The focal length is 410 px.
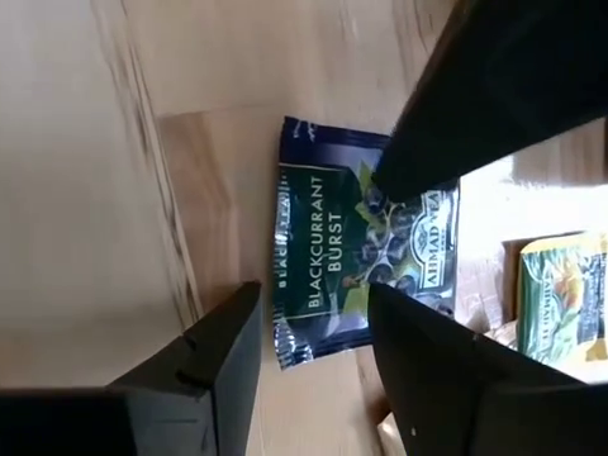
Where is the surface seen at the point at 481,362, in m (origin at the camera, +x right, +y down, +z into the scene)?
(0.028, 0.021, 0.066)

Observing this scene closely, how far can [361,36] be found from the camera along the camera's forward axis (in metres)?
0.105

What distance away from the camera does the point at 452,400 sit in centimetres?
6.6

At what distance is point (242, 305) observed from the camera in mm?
85

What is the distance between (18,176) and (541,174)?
6.43 inches

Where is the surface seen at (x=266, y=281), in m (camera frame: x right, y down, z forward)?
(-0.009, 0.013, 0.097)

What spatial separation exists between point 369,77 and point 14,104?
0.080m

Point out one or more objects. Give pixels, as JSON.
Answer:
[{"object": "dark blue sachet", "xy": [357, 241]}, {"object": "yellow-green sachet", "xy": [560, 298]}]

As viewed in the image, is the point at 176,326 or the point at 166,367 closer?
the point at 166,367

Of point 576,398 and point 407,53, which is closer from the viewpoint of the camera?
point 576,398

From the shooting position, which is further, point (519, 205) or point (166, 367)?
point (519, 205)

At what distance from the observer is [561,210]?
166mm

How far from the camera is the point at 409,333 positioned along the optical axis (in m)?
0.081

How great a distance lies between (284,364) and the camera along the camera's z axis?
0.336 ft

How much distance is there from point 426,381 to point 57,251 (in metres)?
0.071

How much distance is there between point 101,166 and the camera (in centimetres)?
7.4

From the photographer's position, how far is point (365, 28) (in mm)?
105

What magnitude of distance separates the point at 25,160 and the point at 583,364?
0.224 metres
